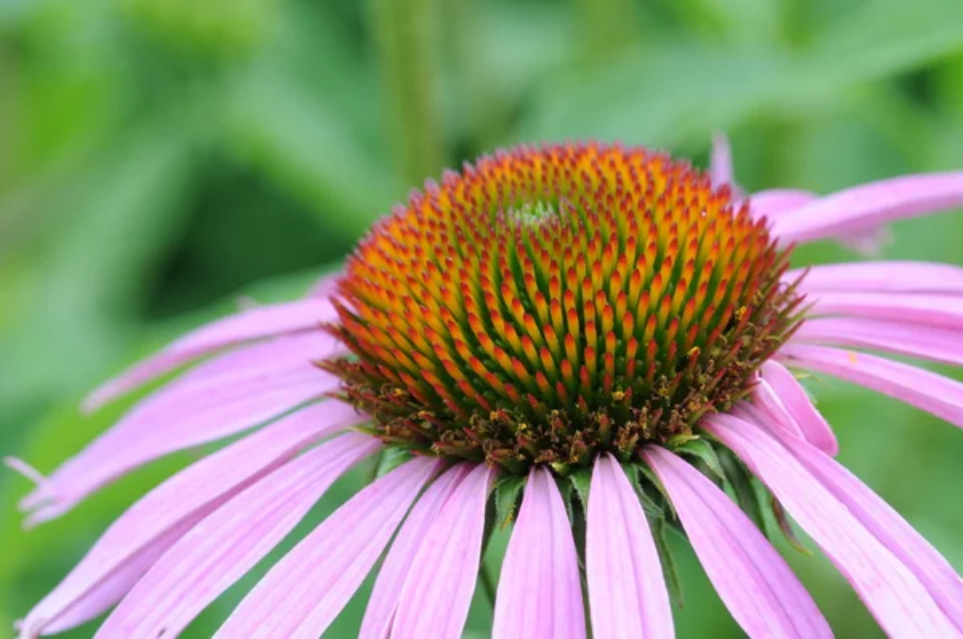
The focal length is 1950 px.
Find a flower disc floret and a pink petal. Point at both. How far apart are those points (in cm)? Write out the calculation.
Flower disc floret: pixel (559, 309), depth ≈ 13.7 cm
Pink petal: pixel (191, 416), depth ≈ 15.1 cm
Difference across the image ≈ 2.9 cm
Depth difference = 15.1 − 13.7 = 1.4 cm
Straight-line distance = √(difference across the image² + depth difference²) = √(2.9² + 1.4²) = 3.2 cm
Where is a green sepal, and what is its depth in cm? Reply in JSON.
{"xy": [668, 562], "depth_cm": 12.8}
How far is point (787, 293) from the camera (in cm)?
14.0
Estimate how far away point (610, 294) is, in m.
0.139
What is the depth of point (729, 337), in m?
0.137
